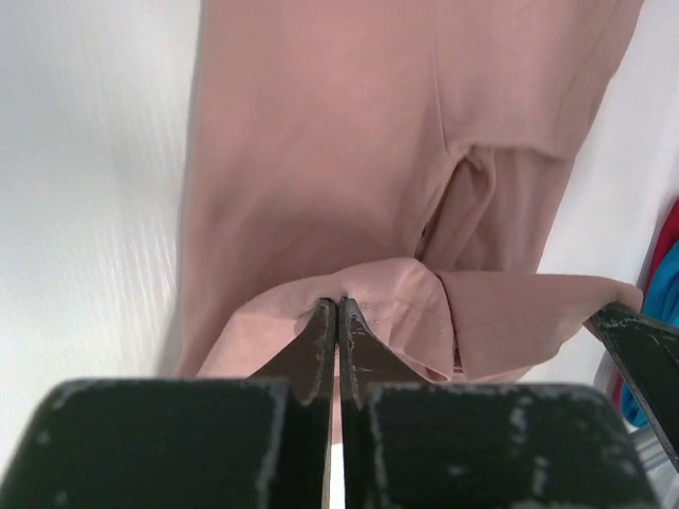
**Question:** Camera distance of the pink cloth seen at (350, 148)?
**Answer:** Estimated at 8.0 in.

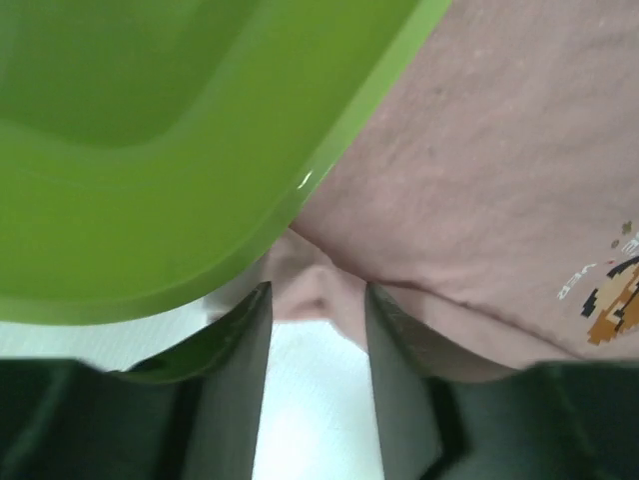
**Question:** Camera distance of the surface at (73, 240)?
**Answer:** Estimated at 4.5 in.

